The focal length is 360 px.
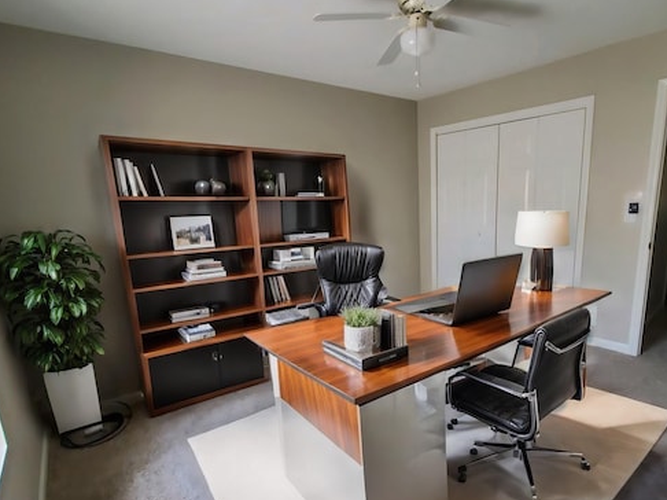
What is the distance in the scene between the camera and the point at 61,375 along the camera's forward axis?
2.30 m

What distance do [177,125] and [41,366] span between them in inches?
70.6

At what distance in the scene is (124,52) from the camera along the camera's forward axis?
8.74ft

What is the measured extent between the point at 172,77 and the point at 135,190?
36.7 inches

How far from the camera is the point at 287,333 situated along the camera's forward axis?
178cm

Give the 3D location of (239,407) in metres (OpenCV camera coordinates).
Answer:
(-0.64, 1.11, 2.60)

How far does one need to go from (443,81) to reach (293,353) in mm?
3171

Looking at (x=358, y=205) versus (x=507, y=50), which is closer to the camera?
(x=507, y=50)

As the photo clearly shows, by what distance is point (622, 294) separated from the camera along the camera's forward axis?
282cm

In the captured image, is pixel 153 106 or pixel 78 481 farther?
pixel 153 106

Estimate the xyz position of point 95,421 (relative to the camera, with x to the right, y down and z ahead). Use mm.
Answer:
(-1495, 1091, 2440)

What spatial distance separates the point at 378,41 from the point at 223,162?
152 centimetres

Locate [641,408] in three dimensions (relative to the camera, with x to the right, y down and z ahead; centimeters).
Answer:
(198, 102, 211)

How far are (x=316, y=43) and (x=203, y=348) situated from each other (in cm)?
234

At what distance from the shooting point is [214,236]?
120 inches

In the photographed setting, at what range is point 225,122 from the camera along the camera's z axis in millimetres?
3077

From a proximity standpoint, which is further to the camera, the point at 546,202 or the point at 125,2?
the point at 546,202

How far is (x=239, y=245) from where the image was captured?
9.93 ft

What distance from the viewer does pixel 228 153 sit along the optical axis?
294cm

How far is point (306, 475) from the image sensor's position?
5.31ft

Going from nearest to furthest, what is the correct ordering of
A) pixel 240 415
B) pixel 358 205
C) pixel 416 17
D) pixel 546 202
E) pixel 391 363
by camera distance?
pixel 391 363
pixel 416 17
pixel 240 415
pixel 546 202
pixel 358 205

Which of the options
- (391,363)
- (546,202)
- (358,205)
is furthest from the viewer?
(358,205)

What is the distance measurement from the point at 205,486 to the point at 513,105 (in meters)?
3.82
